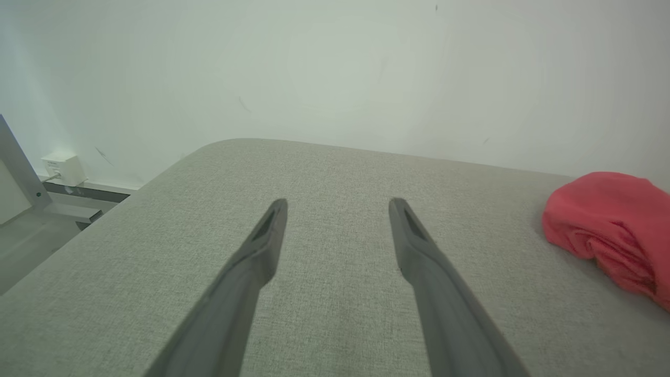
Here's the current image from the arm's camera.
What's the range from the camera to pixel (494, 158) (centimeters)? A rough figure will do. Around 61 cm.
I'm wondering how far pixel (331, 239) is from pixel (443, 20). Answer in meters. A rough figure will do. Around 0.50 m.
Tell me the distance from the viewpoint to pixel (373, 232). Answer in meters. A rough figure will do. Around 0.26 m.
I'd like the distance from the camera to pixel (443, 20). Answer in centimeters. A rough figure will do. Around 48 cm.
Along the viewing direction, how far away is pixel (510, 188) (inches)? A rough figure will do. Around 14 in.
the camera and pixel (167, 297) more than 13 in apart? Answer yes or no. No.
